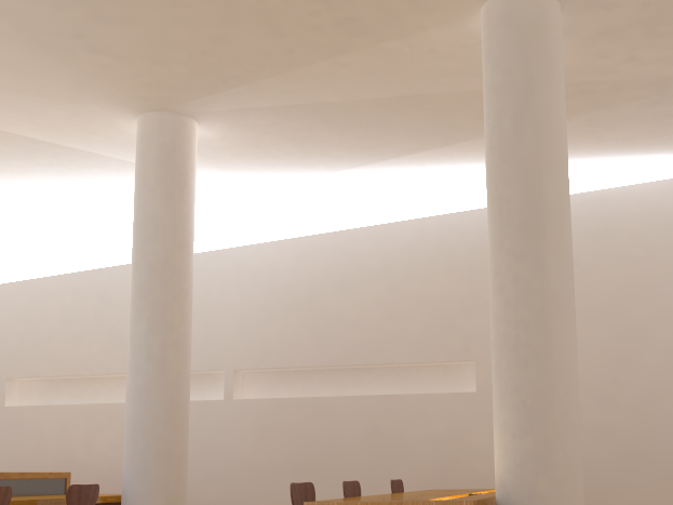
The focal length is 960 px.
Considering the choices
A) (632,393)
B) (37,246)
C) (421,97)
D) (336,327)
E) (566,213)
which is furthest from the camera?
(37,246)

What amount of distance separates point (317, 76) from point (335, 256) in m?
2.47

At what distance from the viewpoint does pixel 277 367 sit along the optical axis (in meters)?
8.27

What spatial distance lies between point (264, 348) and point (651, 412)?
10.8 feet

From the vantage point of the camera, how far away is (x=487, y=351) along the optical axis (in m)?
7.79

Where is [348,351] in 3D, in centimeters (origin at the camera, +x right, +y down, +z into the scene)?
(10, 84, 812)

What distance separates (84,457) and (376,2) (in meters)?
5.23

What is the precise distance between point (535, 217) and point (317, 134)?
2908 mm

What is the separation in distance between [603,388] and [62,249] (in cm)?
514

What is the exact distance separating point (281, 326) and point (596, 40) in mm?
3932

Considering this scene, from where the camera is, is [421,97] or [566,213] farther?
[421,97]

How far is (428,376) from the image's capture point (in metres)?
8.10

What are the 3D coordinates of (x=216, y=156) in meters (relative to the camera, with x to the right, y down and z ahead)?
(-0.95, -0.77, 7.81)

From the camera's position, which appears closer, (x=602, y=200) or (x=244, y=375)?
(x=602, y=200)

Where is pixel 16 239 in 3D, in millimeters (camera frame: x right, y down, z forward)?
(-3037, -117, 9396)

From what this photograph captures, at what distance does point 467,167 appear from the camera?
313 inches

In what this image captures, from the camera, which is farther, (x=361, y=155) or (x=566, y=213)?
(x=361, y=155)

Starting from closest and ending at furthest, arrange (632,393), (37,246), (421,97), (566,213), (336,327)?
(566,213)
(421,97)
(632,393)
(336,327)
(37,246)

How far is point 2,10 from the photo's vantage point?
5568 mm

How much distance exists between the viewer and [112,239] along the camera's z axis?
9.11m

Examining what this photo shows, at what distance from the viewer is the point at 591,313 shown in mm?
7632

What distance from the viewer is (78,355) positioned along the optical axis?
8.81m

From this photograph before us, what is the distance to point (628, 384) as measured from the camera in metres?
7.43
